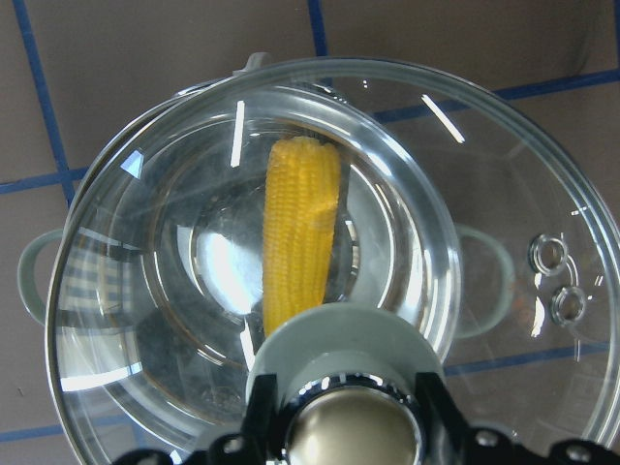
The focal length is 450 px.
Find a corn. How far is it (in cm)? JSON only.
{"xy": [304, 167], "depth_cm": 25.8}
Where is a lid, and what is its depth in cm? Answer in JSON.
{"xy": [422, 232], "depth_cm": 26.7}
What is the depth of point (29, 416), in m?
0.444
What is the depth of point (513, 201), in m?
0.369
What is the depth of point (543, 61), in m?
0.373
